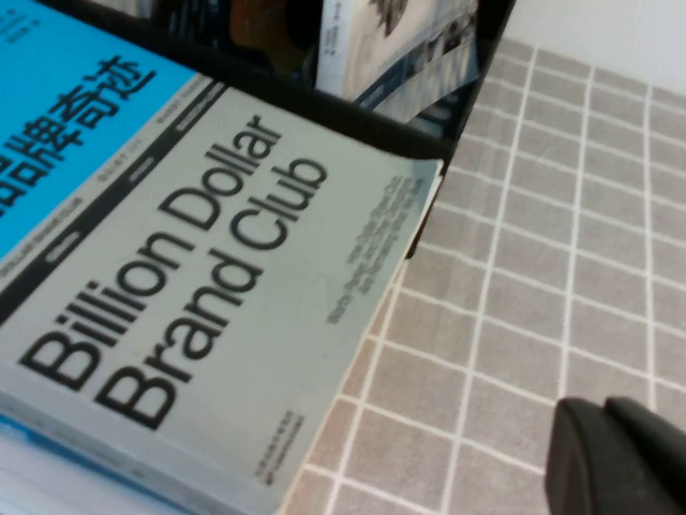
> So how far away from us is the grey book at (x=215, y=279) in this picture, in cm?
roughly 24.5 centimeters
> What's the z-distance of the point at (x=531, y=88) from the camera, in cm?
roughly 52.8 centimeters
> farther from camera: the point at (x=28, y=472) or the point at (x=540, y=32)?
the point at (x=540, y=32)
